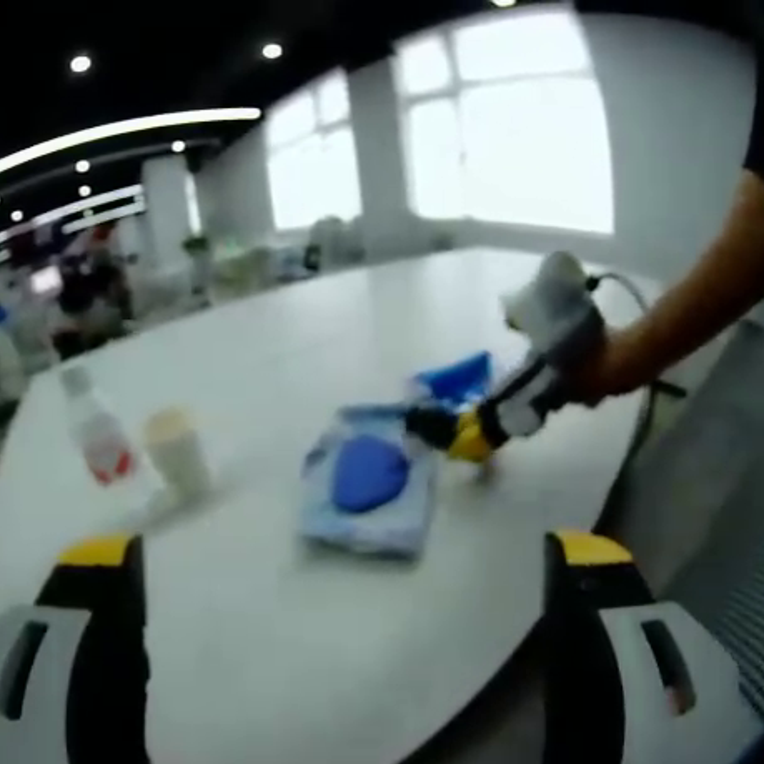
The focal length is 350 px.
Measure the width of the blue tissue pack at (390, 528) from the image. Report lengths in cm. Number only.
13.6
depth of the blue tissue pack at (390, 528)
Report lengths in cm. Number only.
27.9
